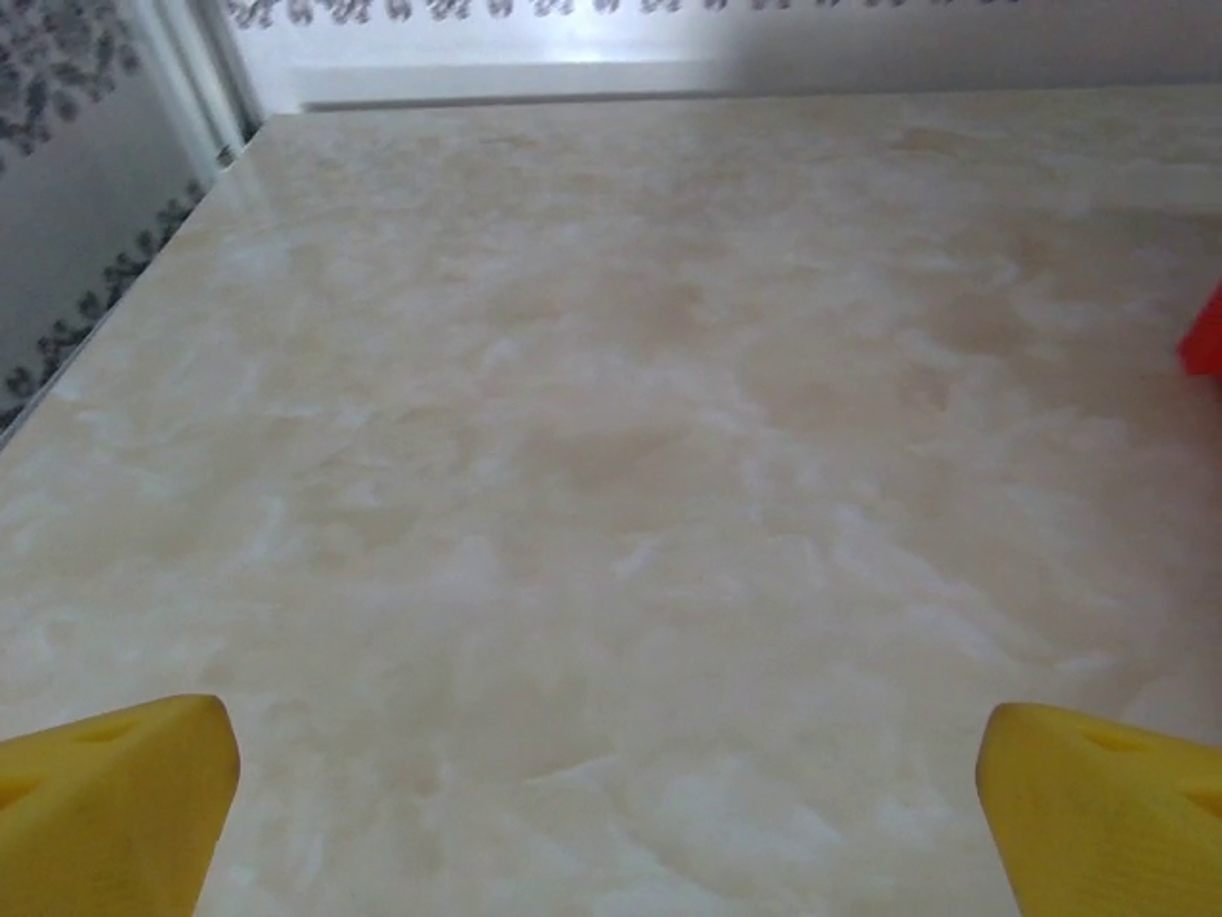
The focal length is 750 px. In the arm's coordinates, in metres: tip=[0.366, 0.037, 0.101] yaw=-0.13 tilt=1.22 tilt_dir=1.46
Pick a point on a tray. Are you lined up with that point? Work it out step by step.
Tray: pixel (1203, 333)
Spot straight below the gripper: below the image
Offset right in the image ≈ 0.194 m
Offset up in the image ≈ 0.162 m
Image right, in the arm's axes = (cos(yaw), sin(yaw)) = (cos(-0.13), sin(-0.13)) = (0.992, -0.130)
Image up, in the arm's axes = (-sin(yaw), cos(yaw)) = (0.130, 0.992)
Move = offset right × image right + offset up × image up = 0.194 × (0.992, -0.130) + 0.162 × (0.130, 0.992) = (0.214, 0.135) m
Goal = tip + move = (0.366, 0.037) + (0.214, 0.135) = (0.580, 0.172) m
Distance to move = √(0.214² + 0.135²) = 0.253 m
Lined up (within 0.02 m)? 0.253 ≥ 0.02, so no
